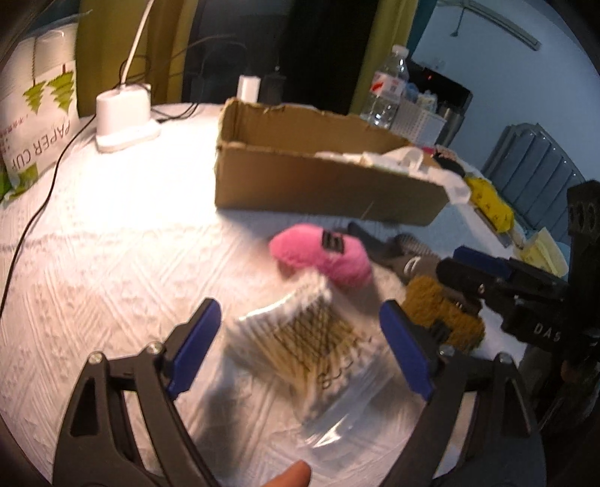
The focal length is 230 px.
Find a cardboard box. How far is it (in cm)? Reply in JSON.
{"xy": [267, 166], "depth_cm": 16.3}
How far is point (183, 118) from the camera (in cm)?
31.9
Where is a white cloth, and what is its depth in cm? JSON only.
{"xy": [130, 242], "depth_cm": 14.6}
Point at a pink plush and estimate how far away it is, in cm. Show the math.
Pixel: (338, 256)
Edges: (276, 235), (370, 269)
Span in pixels = sqrt((370 - 276)**2 + (269 - 235)**2) = 100 px
Real span ~ 7.0 cm
Distance from the camera = focal length * real span / span in pixels = 230 * 7.0 / 100 = 16.1 cm
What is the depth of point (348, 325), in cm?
11.5
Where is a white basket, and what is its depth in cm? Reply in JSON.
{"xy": [419, 126], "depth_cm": 42.6}
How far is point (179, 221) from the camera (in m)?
0.174
